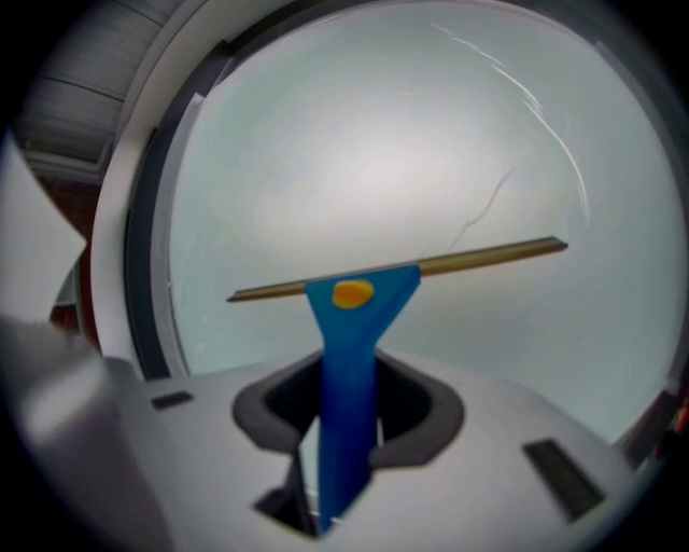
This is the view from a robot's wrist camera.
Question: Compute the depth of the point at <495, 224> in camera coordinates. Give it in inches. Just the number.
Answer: 4

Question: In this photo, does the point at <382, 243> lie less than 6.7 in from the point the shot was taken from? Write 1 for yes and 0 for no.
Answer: 1

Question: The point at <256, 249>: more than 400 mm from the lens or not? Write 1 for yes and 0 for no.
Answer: 0

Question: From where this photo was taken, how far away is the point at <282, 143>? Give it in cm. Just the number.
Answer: 17

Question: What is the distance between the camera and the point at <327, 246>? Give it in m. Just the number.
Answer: 0.15

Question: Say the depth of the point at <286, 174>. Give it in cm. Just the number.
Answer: 17

